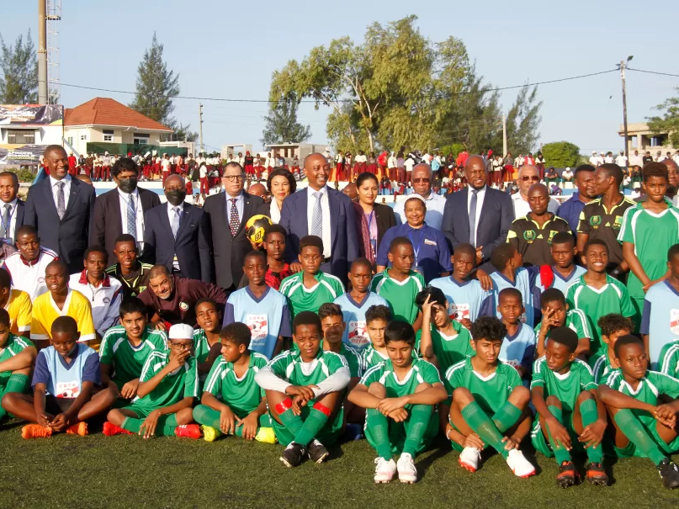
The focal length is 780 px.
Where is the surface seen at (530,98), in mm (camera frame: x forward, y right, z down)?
(65800, 15888, -12968)

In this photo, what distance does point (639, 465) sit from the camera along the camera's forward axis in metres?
5.06

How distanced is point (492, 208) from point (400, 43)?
38283 mm

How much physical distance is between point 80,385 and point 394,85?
40.4m

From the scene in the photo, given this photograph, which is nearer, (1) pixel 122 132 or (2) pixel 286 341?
(2) pixel 286 341

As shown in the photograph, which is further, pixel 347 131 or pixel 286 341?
pixel 347 131

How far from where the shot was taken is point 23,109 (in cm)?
3972

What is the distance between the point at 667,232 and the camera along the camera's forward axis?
669cm

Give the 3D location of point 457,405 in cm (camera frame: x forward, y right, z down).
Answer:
(514, 77, 99)

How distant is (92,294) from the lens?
6.55 metres

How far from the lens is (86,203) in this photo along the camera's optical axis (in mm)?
7712

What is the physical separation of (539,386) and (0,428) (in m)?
3.96

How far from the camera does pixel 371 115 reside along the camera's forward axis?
45.0 metres

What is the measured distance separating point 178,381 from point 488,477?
243 centimetres

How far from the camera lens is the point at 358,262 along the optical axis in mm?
6270

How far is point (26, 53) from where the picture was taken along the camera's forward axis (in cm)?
7354

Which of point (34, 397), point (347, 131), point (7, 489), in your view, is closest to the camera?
point (7, 489)

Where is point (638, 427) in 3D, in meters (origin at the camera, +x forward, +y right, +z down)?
(4.89, 1.84, 1.07)

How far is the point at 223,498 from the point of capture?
4511mm

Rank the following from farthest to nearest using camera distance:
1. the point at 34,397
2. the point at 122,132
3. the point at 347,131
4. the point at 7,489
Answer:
the point at 122,132, the point at 347,131, the point at 34,397, the point at 7,489

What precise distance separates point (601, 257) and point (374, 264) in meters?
2.15

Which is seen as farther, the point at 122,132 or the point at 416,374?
the point at 122,132

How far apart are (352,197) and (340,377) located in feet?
12.4
